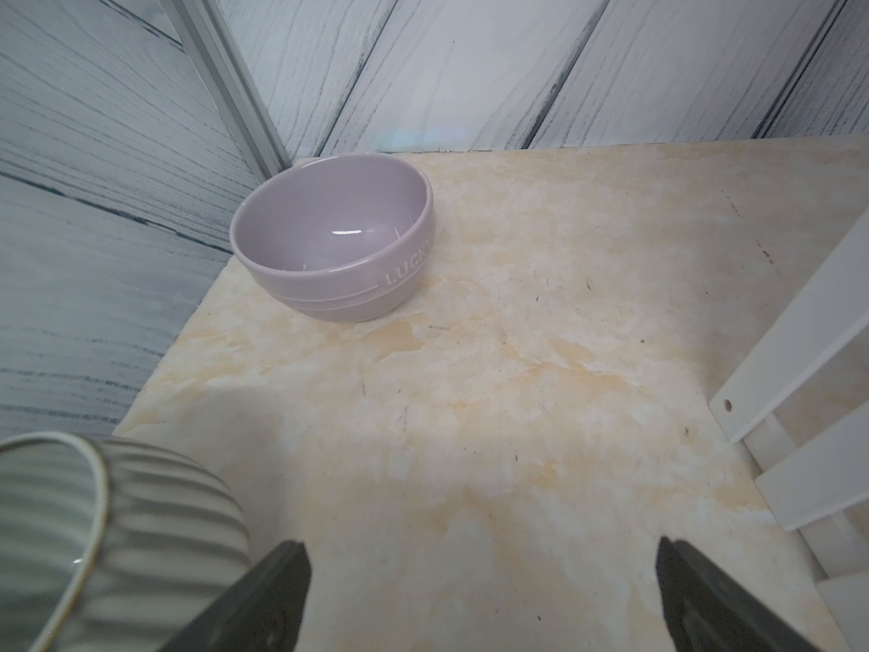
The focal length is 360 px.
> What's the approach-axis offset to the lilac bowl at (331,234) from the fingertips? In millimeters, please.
about 200 millimeters
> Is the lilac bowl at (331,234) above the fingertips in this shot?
yes
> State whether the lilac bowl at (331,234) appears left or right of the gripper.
left
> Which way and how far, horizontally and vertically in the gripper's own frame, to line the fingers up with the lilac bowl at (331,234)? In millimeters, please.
98 millimeters to the left, 35 millimeters up
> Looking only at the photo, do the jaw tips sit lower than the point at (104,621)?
no
